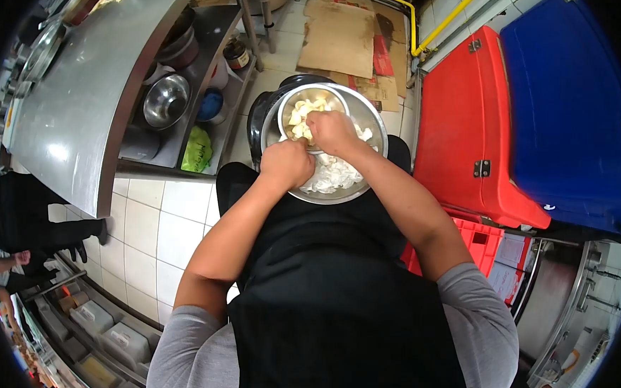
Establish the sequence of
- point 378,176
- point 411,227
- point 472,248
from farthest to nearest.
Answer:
point 472,248 → point 378,176 → point 411,227

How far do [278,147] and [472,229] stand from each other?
70.3cm

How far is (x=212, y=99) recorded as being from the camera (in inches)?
30.98

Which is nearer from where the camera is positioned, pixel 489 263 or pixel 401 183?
pixel 401 183

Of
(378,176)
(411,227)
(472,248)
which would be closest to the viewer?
(411,227)

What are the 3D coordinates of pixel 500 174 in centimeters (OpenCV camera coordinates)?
(49.6, -5.2, 40.3)

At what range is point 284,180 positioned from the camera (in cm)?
41.0

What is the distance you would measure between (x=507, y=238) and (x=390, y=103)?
1298 millimetres

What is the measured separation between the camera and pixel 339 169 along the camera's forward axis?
0.543 m

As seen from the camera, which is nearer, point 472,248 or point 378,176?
point 378,176

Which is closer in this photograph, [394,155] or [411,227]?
[411,227]

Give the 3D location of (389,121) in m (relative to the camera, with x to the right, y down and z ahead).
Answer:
(0.451, -0.415, 1.134)

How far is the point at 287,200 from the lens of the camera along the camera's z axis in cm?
55.0

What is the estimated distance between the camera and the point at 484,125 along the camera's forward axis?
0.470 m

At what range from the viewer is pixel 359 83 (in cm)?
111.3

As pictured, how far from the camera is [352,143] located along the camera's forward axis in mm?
445

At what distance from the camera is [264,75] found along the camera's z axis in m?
1.050

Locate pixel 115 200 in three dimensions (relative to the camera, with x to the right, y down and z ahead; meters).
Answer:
(-1.251, 0.038, 0.980)

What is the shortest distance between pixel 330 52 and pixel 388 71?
1.200 ft

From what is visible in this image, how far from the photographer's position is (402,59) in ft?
3.582

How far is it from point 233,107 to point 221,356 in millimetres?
924

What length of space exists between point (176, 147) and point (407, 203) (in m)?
0.607

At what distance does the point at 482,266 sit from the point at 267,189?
841 mm
